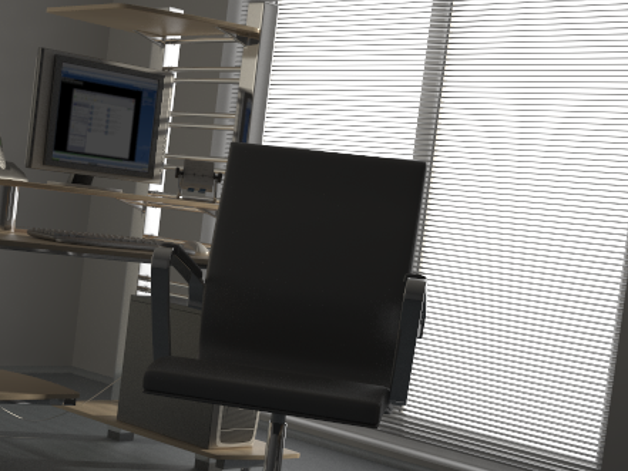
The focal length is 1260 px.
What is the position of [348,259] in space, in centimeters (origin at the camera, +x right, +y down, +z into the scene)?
(8, 6, 302)

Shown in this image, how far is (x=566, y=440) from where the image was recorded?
4.50 meters

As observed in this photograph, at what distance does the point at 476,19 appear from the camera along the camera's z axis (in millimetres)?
4876

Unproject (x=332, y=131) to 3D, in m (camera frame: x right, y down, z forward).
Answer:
(0.07, -0.43, 5.31)

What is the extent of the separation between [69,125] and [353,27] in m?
1.70

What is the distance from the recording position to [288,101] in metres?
5.48

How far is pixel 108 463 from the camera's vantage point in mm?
4097

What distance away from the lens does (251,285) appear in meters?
3.02

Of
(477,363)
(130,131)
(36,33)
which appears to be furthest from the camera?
(36,33)

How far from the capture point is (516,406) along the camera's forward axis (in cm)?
464

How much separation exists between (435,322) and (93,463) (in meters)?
1.50

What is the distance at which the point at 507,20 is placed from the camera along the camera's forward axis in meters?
4.67

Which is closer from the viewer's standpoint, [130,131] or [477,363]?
[130,131]

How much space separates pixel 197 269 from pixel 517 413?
1920mm

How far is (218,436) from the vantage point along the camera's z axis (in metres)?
3.85

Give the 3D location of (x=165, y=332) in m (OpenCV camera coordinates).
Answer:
(-0.32, 0.21, 2.75)

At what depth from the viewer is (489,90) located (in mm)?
4815

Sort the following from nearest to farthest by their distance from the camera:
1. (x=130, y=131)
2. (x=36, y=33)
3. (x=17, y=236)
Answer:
1. (x=17, y=236)
2. (x=130, y=131)
3. (x=36, y=33)

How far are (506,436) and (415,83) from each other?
1.43 meters

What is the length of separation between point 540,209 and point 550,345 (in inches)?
18.4

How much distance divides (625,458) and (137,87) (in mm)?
1971

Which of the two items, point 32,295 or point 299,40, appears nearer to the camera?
point 299,40
